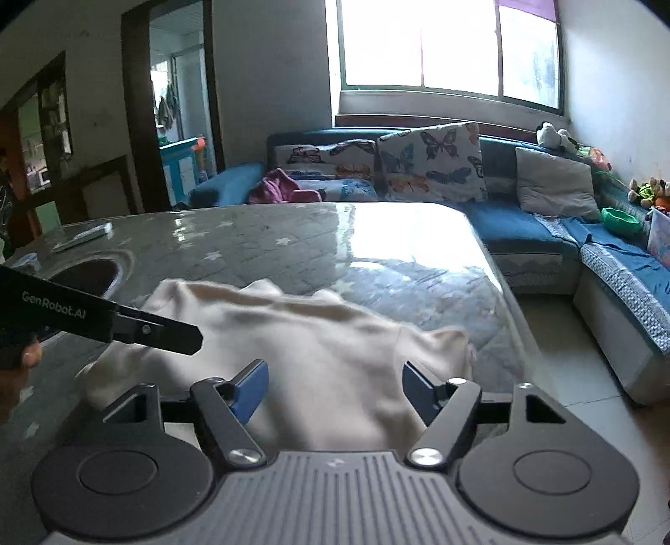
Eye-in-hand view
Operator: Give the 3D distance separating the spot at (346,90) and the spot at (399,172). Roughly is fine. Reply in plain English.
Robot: Straight line: 1.1 m.
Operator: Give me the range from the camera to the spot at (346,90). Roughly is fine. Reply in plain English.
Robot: It's roughly 2.1 m from the lens.
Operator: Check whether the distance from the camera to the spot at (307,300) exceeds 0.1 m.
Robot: yes
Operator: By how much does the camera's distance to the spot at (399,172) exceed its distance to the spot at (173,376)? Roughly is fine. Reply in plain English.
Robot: About 1.4 m further away.
